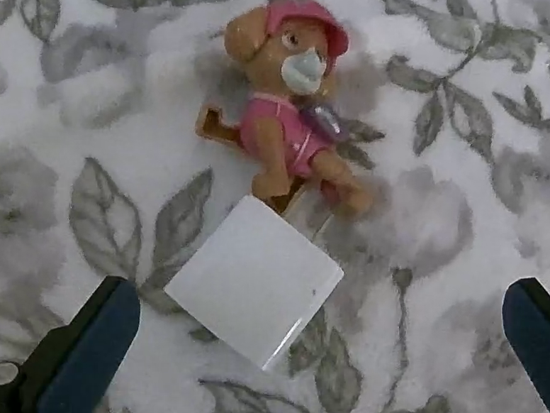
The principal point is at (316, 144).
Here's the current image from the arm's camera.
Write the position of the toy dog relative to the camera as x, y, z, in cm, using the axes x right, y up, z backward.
(-0.8, 1.8, -15.0)
